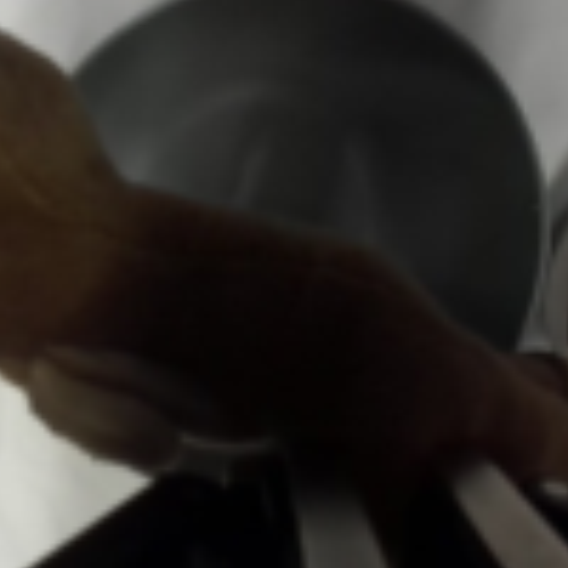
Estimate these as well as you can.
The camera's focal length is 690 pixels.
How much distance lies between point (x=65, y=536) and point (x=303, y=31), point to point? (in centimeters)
roughly 24.0 cm

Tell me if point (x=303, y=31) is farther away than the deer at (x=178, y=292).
yes

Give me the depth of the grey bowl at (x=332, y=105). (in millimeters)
roughly 274 mm

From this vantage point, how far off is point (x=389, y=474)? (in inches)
roughly 4.7 in

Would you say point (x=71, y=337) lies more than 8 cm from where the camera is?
yes

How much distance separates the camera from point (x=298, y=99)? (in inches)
roughly 10.7 in

